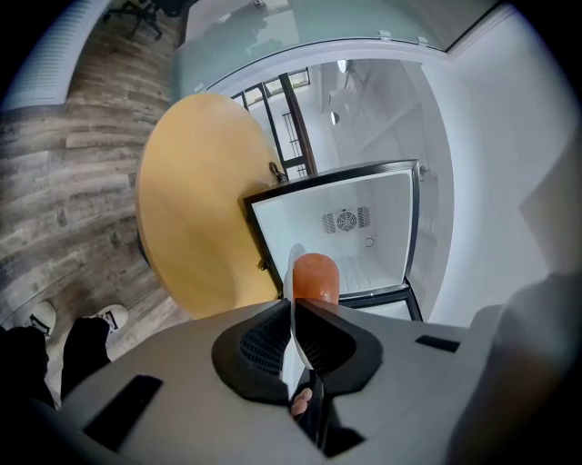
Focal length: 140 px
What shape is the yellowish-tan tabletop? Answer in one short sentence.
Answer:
The tabletop looks oval with a rounded edge.
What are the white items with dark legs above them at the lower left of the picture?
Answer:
a person's shoes
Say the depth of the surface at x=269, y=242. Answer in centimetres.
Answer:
~41.3 cm.
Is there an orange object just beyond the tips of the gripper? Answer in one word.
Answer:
Yes
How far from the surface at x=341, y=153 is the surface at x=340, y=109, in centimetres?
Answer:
~140.1 cm.
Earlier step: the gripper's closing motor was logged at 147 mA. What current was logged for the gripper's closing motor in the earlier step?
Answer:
147 mA
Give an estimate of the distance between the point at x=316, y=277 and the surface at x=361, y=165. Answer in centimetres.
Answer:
~30.5 cm.
